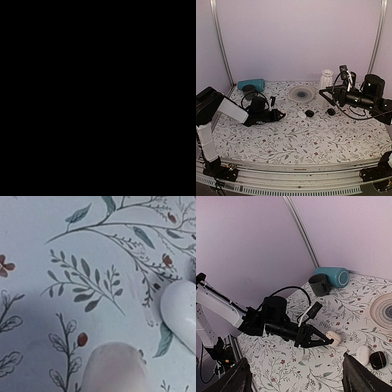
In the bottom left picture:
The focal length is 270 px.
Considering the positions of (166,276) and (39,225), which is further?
(166,276)

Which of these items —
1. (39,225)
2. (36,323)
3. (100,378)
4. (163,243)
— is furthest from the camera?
(163,243)

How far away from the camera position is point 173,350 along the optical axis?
177 mm

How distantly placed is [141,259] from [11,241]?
3.65 inches

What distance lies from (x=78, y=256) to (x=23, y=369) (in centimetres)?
7.3

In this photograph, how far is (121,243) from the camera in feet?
0.61

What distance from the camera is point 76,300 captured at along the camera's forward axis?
0.15 m

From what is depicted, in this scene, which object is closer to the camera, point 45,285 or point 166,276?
point 45,285

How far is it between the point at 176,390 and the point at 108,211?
0.13 m

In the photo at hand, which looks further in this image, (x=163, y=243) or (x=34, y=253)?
(x=163, y=243)

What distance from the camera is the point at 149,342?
168 mm

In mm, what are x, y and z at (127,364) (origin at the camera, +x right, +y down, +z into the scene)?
(9, 21, 79)

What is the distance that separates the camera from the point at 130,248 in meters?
0.19

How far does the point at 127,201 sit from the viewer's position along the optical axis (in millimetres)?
209

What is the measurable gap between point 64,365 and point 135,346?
0.05 m

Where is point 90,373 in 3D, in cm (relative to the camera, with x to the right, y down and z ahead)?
(-0.2, 2.3, 7.7)

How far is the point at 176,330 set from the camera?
172mm

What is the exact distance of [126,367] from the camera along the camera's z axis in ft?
0.25

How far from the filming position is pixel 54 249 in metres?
0.15

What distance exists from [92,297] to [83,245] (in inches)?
1.33

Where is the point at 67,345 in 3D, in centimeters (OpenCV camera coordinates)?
(-1.6, 2.6, 13.6)

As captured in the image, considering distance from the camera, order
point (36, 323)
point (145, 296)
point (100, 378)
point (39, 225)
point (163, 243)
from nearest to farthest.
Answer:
point (100, 378) → point (36, 323) → point (39, 225) → point (145, 296) → point (163, 243)
